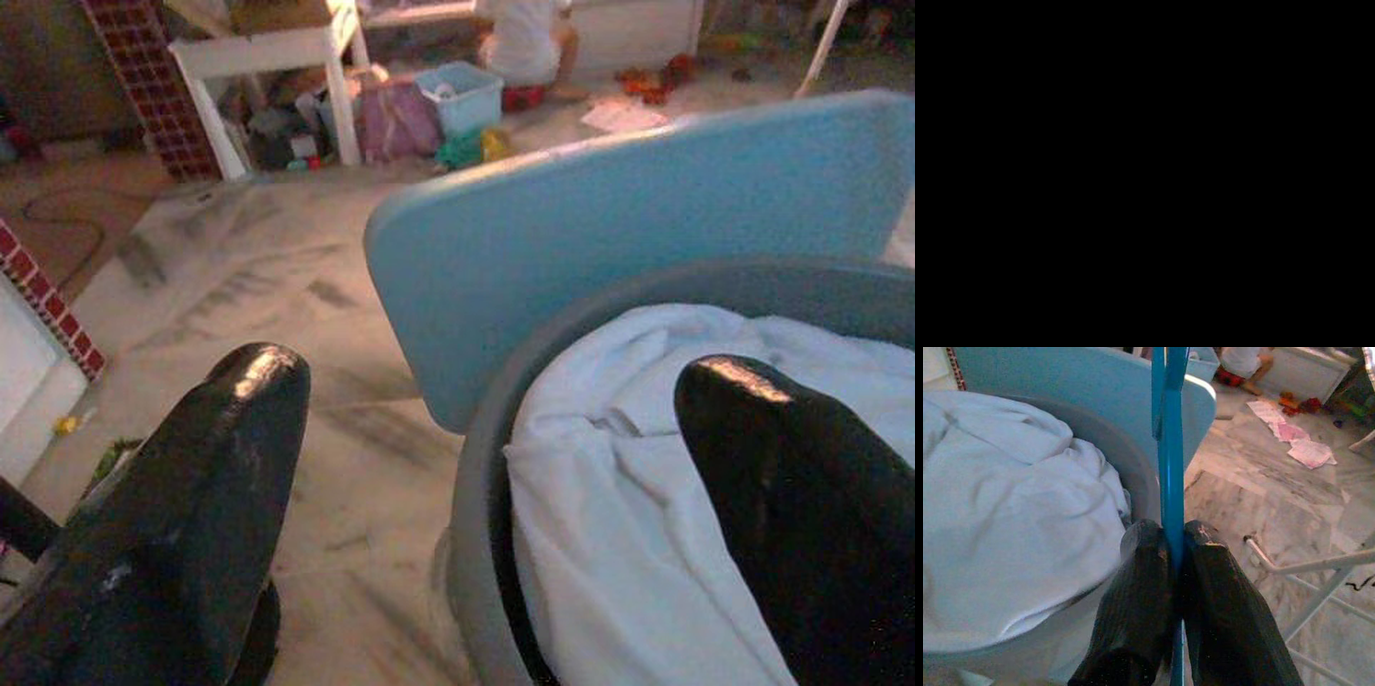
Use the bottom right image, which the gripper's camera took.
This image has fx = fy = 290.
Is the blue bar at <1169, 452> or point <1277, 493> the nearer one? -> blue bar at <1169, 452>
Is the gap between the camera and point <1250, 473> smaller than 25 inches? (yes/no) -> no
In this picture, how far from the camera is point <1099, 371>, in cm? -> 37
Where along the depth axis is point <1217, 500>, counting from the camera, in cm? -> 119
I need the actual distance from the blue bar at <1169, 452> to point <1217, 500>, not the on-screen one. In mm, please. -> 1138
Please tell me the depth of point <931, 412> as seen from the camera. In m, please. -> 0.28
